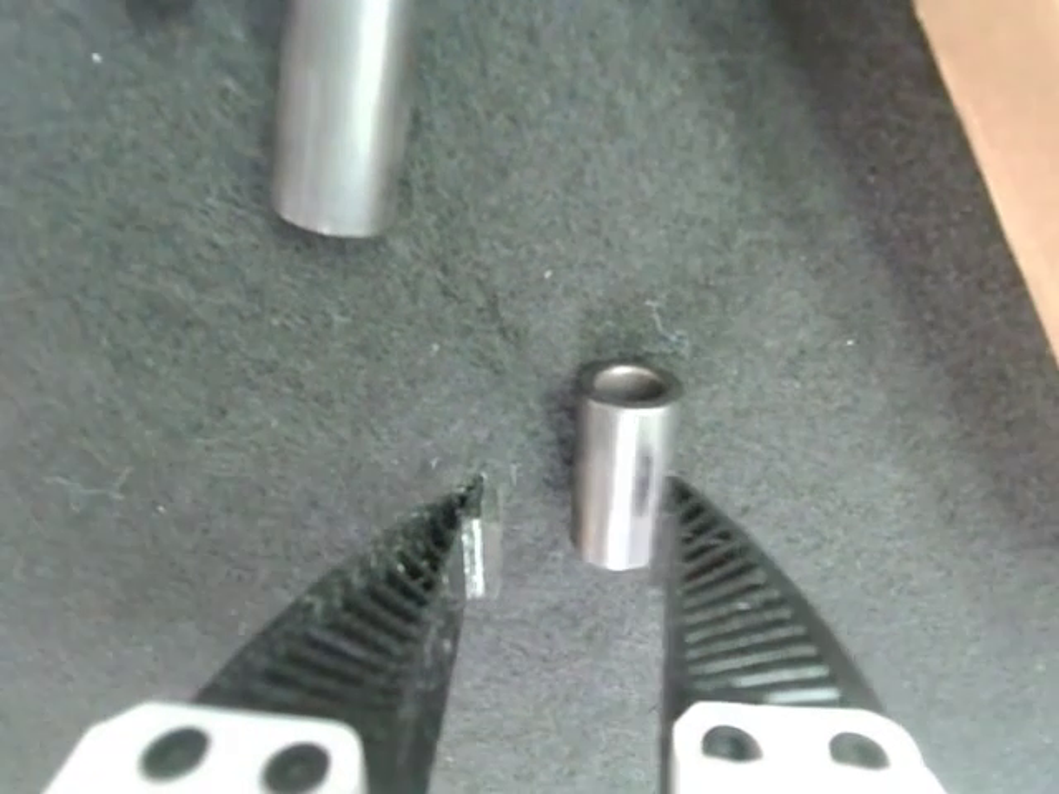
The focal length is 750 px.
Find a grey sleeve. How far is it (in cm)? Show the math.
Pixel: (627, 465)
Opposite edges: (619, 571), (630, 363)
Size in the image = √((630 - 619)² + (571 - 363)²) = 208 px
True size ≈ 4.0 cm
Depth = focal length · true size / size in the image = 750 · 4.0 / 208 = 14.4 cm
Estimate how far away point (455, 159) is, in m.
0.13
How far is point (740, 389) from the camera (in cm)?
14.2
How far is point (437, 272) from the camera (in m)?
0.14
